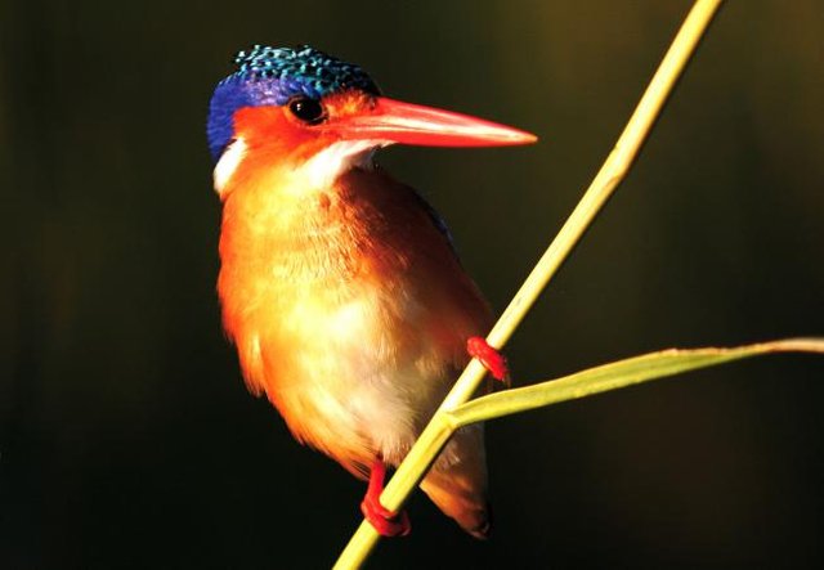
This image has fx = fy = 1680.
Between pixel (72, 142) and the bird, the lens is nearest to the bird.
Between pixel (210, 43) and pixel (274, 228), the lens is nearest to pixel (274, 228).
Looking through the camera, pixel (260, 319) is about 291 mm away.
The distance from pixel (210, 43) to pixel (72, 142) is 58 mm.
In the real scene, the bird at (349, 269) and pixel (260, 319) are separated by 20 mm, point to point.
